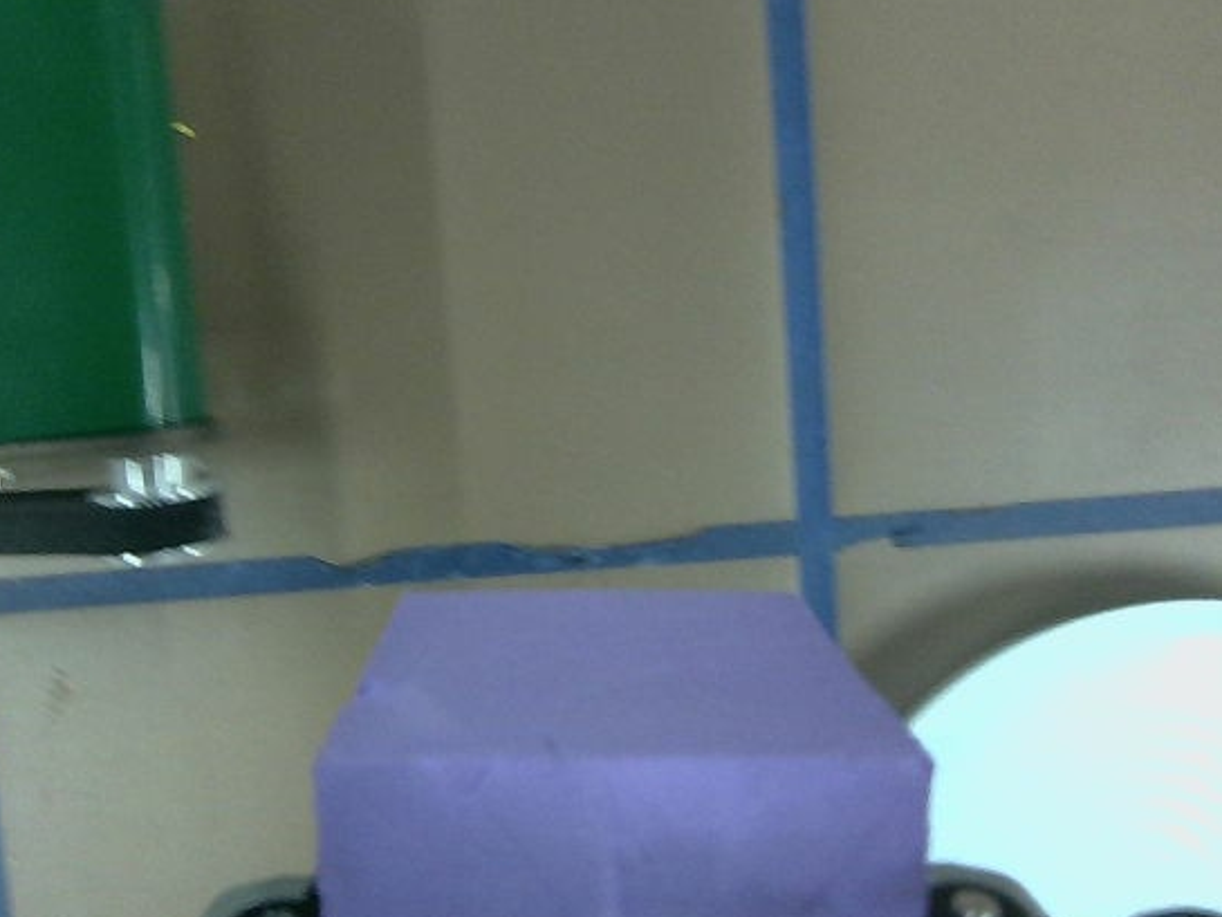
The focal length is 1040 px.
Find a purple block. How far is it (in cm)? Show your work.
Pixel: (619, 801)
Edge pixels: (315, 779), (929, 779)
Size in the image = 929 - 315 = 614 px
True size ~ 6.5 cm
Distance = focal length * true size / size in the image = 1040 * 6.5 / 614 = 11.0 cm
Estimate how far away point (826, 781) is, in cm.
11.0
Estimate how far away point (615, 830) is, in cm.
11.1
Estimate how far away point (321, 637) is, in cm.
31.9
